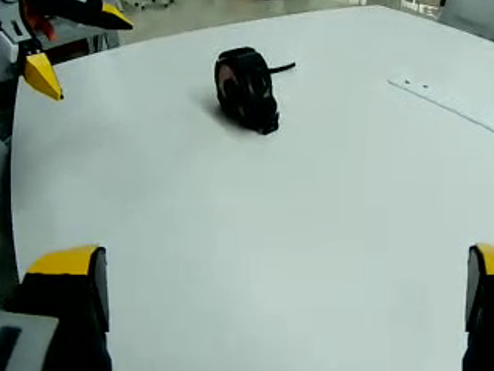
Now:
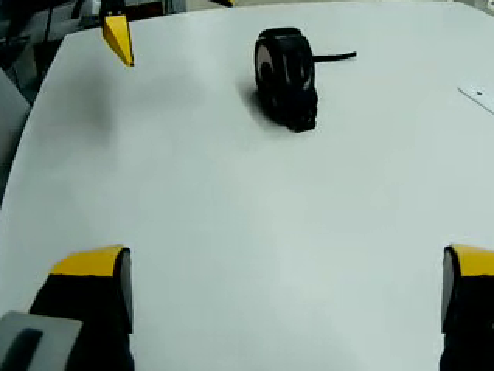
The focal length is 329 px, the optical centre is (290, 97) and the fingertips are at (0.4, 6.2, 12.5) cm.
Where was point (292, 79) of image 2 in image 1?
[255, 91]
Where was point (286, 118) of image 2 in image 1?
[254, 125]
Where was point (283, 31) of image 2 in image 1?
[240, 51]
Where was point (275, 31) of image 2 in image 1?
[234, 52]
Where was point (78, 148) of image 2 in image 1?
[57, 173]
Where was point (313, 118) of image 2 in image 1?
[276, 123]
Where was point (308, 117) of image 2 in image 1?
[272, 122]
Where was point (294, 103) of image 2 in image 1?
[258, 111]
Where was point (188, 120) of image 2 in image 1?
[164, 137]
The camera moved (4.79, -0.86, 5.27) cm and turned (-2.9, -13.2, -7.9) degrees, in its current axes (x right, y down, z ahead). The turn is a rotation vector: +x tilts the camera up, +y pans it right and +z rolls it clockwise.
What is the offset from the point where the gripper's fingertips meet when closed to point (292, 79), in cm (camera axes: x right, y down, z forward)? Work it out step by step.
Match in image 1: (255, 91)
Lens distortion: small
With the camera's turn undone = (255, 91) rotated by (2.9, 13.2, 7.9) degrees = (333, 75)
Disparity in x = 333 − 292 = 41 px
Pixels from centre = 333 − 290 = 43 px
Depth = (focal length × move right − pixels from centre × move ahead) / disparity = (329 × 4.79 − 43 × 5.27) / 41 = (1575.91 − 226.61) / 41 = 1349.3 / 41 = 32.9 cm
Right of the camera = (x − centre x) × depth / focal length = (292 − 290) × 32.9 / 329 = 0.2 cm
Down from the camera = (y − centre y) × depth / focal length = (79 − 97) × 32.9 / 329 = -1.8 cm
Offset = (right, down, depth) − fingertips = (0.2, -1.8, 32.9) − (0.4, 6.2, 12.5) = (-0.2, -8.0, 20.4) cm
Is that point where the fingertips would close? no
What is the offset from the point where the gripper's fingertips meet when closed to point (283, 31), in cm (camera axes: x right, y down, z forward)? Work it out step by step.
Match in image 1: (240, 51)
Lens distortion: small
With the camera's turn undone = (240, 51) rotated by (2.9, 13.2, 7.9) degrees = (324, 33)
Disparity in x = 324 − 283 = 41 px
Pixels from centre = 324 − 290 = 34 px
Depth = (focal length × move right − pixels from centre × move ahead) / disparity = (329 × 4.79 − 34 × 5.27) / 41 = (1575.91 − 179.18) / 41 = 1396.73 / 41 = 34.1 cm
Right of the camera = (x − centre x) × depth / focal length = (283 − 290) × 34.1 / 329 = -0.7 cm
Down from the camera = (y − centre y) × depth / focal length = (31 − 97) × 34.1 / 329 = -6.8 cm
Offset = (right, down, depth) − fingertips = (-0.7, -6.8, 34.1) − (0.4, 6.2, 12.5) = (-1.1, -13.0, 21.6) cm
Is that point where the fingertips would close? no
